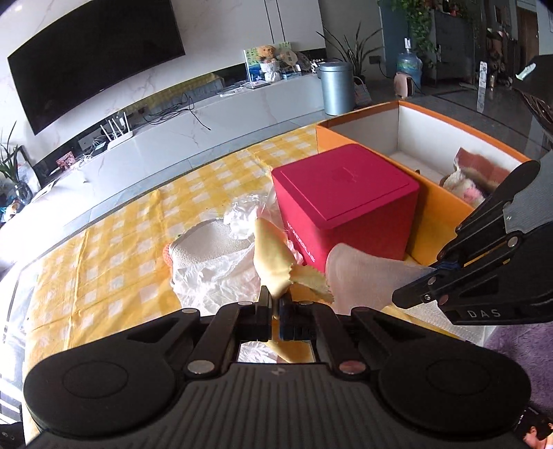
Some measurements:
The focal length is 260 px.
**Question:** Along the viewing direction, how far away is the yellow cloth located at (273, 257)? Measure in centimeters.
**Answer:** Approximately 14.6 cm.

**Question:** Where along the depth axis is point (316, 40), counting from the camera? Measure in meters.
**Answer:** Maybe 1.724 m.

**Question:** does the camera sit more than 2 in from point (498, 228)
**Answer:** yes

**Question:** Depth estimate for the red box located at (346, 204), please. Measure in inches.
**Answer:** Roughly 8.4 in.

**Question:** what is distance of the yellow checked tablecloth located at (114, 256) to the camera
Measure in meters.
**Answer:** Estimated at 0.398 m.

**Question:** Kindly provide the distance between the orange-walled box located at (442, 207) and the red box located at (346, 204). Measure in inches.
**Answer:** Looks like 4.0 in.

